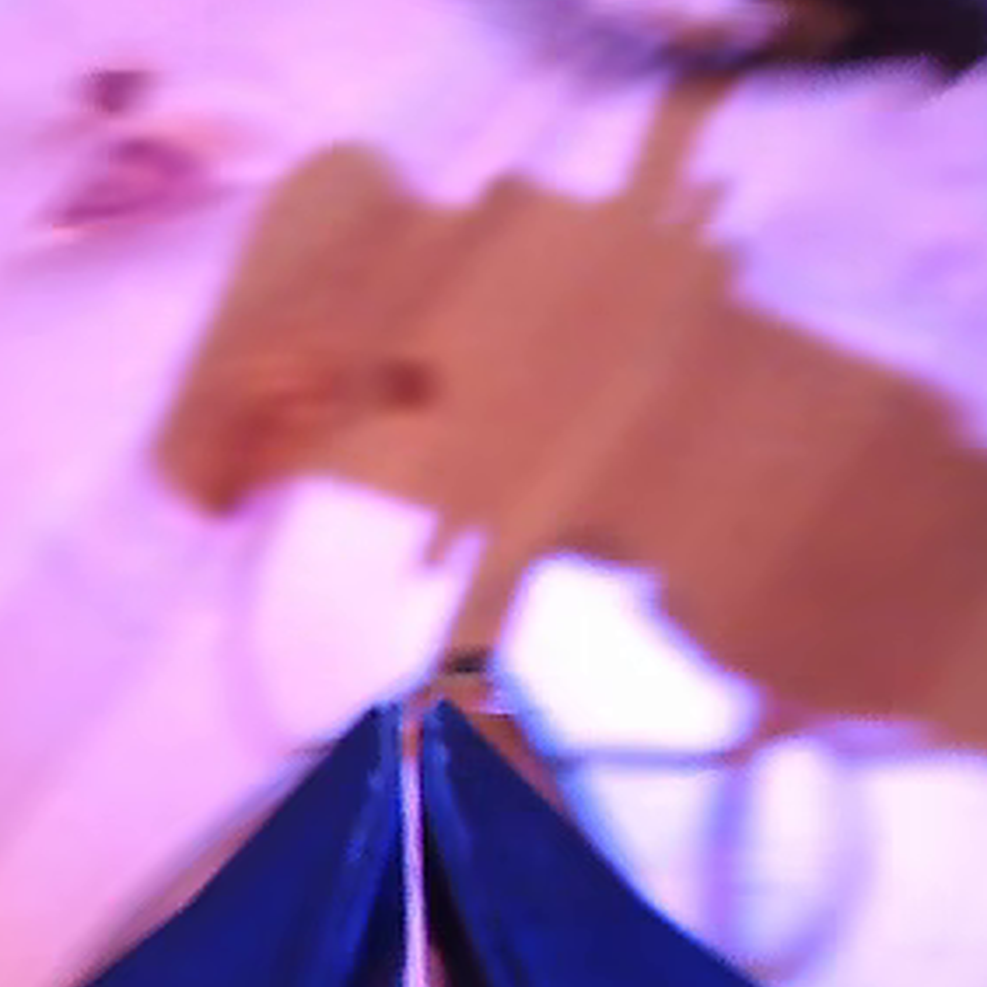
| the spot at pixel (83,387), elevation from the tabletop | 0.0 centimetres |
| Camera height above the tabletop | 35.5 centimetres |
